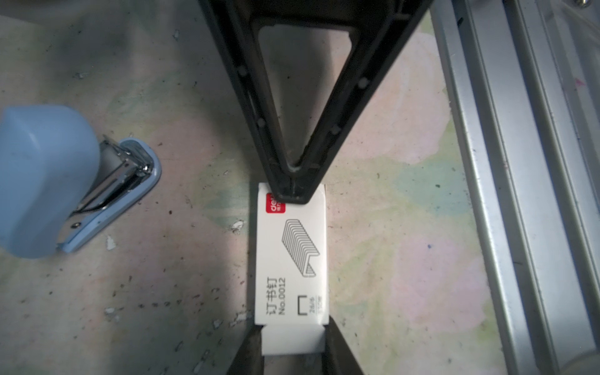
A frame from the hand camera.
How far ahead along the tool axis is the stapler located at (48, 178) from the TCP?
=> 0.6 cm
Give the two-axis move, ignoring depth, that centers the gripper on the box located at (291, 253).
=> right 0.1 cm and up 3.0 cm
Which way should I jog the tool to line it up with the stapler located at (48, 178), left or right?
=> left
How far does the TCP still need to travel forward to reach the level of the box located at (291, 253)?
=> 1.0 cm
Operator here: in the gripper camera, should I jog up or down to aim at the stapler located at (48, 178)?
=> up
